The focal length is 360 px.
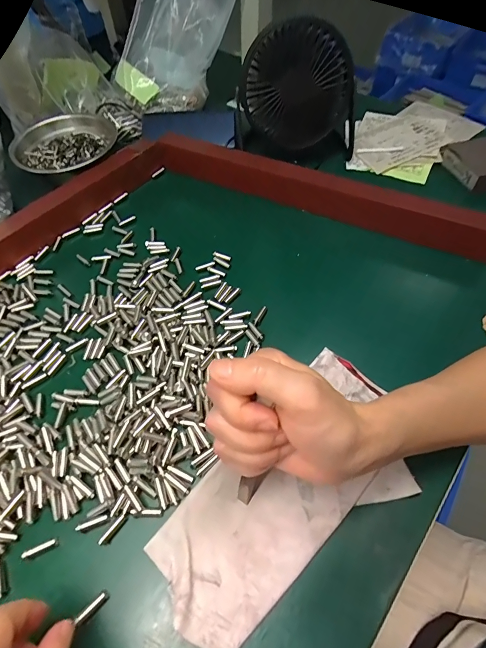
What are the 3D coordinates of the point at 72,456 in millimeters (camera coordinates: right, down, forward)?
(-128, 100, 268)

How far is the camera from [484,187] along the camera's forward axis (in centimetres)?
40.2

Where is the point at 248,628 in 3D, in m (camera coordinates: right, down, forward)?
(0.003, 0.176, 0.206)

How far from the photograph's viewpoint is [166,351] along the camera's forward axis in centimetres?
31.4

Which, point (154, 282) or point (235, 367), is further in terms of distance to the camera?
point (154, 282)

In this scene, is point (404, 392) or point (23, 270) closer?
point (404, 392)

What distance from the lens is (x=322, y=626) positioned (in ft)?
0.682

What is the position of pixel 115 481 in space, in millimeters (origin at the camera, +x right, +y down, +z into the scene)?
(-92, 113, 257)

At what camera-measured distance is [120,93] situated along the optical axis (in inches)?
19.83

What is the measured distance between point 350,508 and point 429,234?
10.61 inches

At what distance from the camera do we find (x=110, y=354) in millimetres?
317

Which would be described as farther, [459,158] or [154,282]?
[459,158]

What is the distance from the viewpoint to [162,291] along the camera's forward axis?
35.4cm

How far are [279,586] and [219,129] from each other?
1.645 feet

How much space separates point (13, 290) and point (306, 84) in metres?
0.389

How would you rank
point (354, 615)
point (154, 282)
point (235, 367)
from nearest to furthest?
point (235, 367) < point (354, 615) < point (154, 282)

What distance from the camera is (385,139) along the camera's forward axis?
473mm

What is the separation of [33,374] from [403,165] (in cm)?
46.8

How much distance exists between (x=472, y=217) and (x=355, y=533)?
0.293 metres

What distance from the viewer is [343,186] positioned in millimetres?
374

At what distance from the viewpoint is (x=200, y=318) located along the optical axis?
1.093 feet

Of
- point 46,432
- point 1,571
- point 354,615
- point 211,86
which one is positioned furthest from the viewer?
point 211,86

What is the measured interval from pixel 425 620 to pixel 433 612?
0.035 ft
